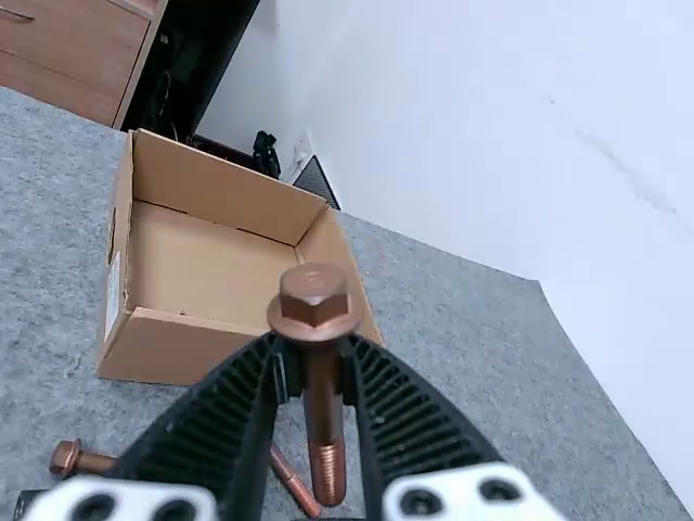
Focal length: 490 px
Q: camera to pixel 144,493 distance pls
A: Approximately 7cm
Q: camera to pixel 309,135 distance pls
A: Approximately 134cm
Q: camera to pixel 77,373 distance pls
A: Approximately 32cm
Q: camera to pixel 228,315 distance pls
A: Approximately 42cm
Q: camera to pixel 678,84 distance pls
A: Approximately 63cm
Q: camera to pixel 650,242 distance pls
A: Approximately 65cm
